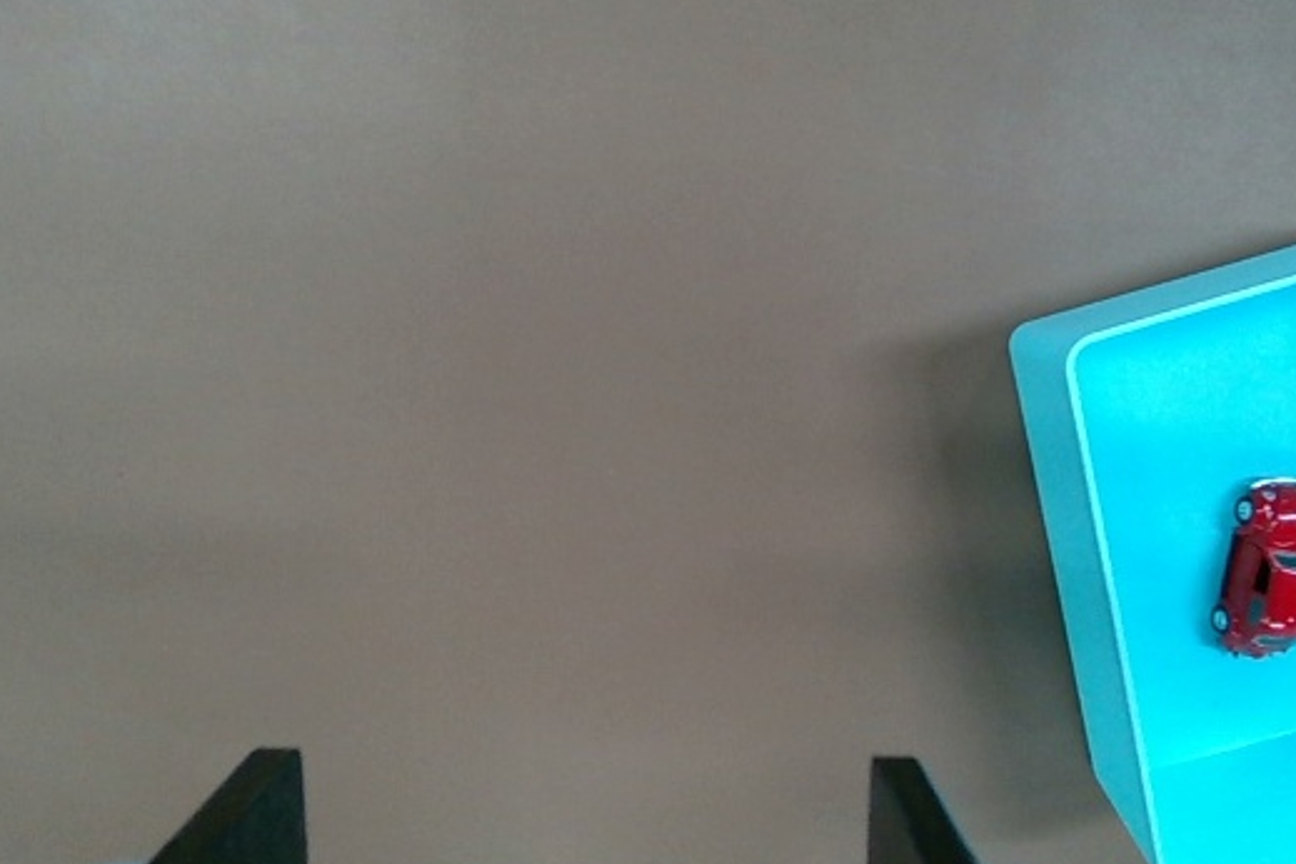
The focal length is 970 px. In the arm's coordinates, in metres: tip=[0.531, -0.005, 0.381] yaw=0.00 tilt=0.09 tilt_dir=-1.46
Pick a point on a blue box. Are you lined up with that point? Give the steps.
Blue box: pixel (1077, 548)
Going straight down, the gripper lands at: (625, 394)
Offset right in the image ≈ 0.239 m
Offset up in the image ≈ -0.076 m
Image right, in the arm's axes = (cos(yaw), sin(yaw)) = (cos(0.00), sin(0.00)) = (1.000, 0.000)
Image up, in the arm's axes = (-sin(yaw), cos(yaw)) = (0.000, 1.000)
Move = offset right * image right + offset up * image up = 0.239 * (1.000, 0.000) + (-0.076) * (0.000, 1.000) = (0.239, -0.076) m
Target = tip + move = (0.531, -0.005) + (0.239, -0.076) = (0.770, -0.081) m
Distance to move = sqrt(0.239^2 + (-0.076)^2) = 0.251 m
Lined up (within 0.02 m)? 0.251 >= 0.02, so no
